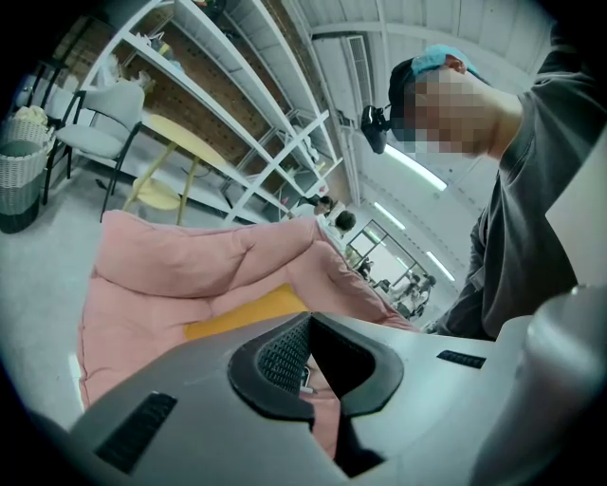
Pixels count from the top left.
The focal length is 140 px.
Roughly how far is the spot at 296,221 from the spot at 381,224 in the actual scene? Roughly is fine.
21 feet
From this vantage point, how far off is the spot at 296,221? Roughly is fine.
2 feet
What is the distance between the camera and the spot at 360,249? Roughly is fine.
20 feet
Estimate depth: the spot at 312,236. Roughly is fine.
2 feet
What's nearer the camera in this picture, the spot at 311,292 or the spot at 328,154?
The spot at 311,292
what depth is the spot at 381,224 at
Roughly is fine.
19 feet
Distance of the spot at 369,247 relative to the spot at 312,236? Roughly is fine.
20 feet
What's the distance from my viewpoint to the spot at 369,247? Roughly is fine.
20 feet
